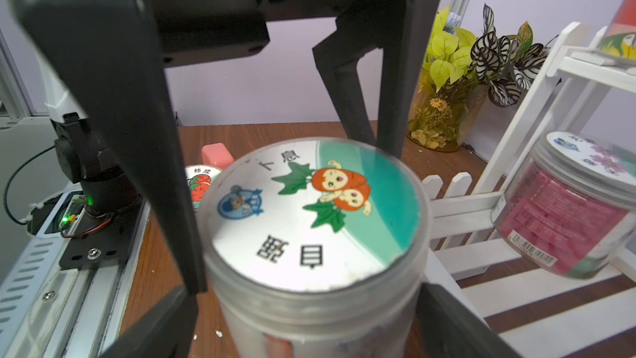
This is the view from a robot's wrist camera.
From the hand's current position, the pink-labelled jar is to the right.
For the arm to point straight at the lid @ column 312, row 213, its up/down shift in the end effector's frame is 0.028 m up.
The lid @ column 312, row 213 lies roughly 0.030 m from the fingertips.
